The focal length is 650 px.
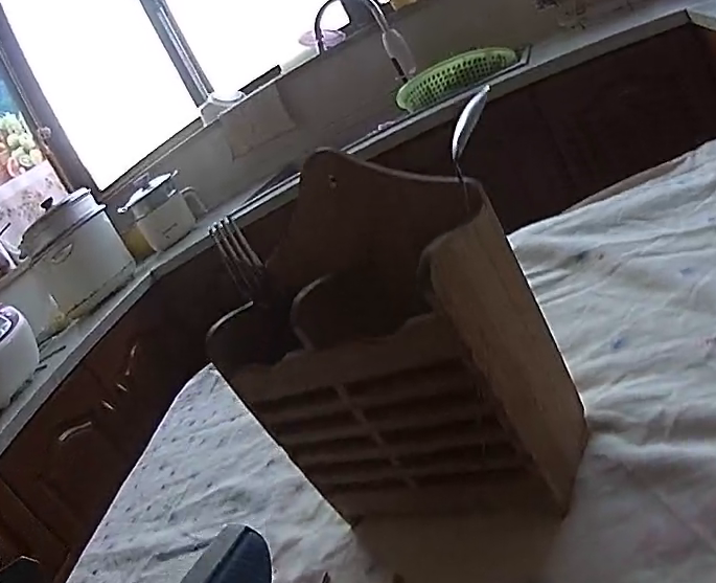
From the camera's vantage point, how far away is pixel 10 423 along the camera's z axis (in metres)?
1.125

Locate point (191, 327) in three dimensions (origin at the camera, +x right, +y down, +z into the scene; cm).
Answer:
(-44.9, 8.7, 169.2)

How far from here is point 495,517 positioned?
292mm

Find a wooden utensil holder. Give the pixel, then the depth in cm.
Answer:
[416, 365], 25.8 cm

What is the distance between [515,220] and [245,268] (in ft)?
3.529

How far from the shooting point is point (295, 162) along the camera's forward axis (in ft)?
6.219

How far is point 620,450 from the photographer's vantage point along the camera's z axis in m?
0.279

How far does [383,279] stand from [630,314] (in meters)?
0.173

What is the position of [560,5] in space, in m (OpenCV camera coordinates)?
(0.460, -0.715, 1.424)

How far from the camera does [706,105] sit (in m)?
1.105

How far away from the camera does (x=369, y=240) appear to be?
0.310m

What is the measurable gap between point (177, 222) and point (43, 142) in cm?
97.9

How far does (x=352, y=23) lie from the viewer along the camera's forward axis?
1.747m

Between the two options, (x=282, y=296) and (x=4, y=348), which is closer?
(x=282, y=296)

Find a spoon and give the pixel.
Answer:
[468, 130]

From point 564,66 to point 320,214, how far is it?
3.351 ft

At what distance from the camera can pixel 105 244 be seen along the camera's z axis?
170.3 cm

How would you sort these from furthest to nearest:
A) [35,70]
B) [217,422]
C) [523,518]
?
[35,70] > [217,422] > [523,518]

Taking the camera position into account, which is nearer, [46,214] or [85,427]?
[85,427]
